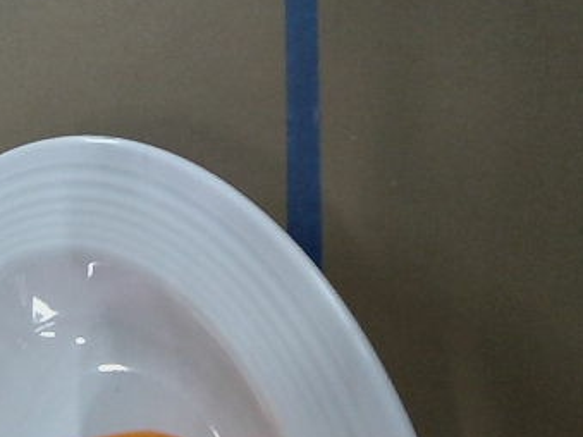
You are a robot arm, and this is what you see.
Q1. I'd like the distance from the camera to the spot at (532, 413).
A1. 6.7 in.

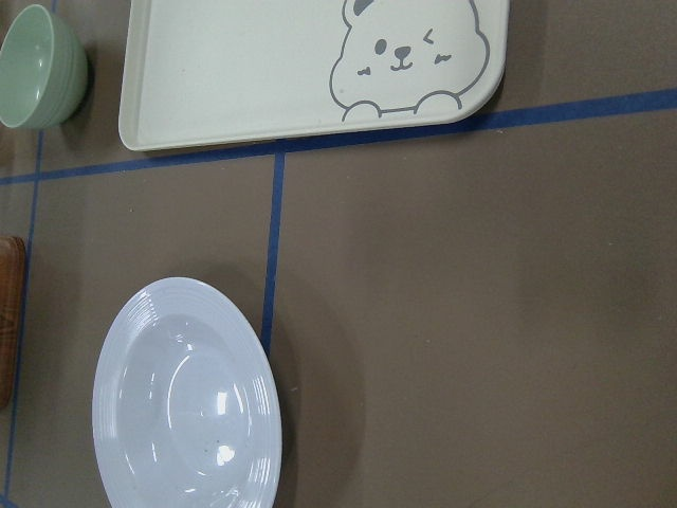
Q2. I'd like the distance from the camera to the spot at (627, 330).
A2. 9.6 in.

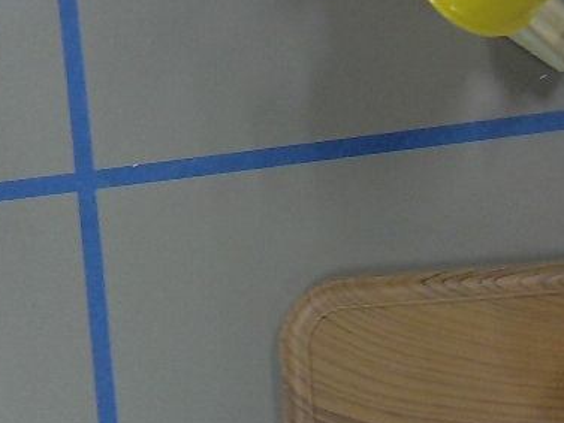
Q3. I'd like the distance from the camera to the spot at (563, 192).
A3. 14.1 in.

